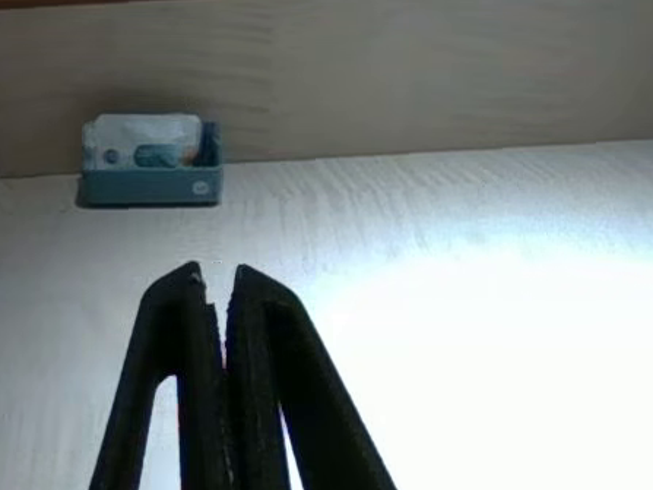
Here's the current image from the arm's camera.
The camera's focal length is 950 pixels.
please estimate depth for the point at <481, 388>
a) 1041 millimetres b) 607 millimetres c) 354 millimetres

b)

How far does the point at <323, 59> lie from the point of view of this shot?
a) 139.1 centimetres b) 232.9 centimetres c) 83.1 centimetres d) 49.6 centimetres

c)

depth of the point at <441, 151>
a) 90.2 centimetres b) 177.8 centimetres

a)

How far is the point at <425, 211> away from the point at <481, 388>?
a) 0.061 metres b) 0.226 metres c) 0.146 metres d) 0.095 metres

b)

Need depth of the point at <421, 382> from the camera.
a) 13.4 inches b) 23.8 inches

b)

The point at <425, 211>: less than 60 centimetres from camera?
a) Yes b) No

b)

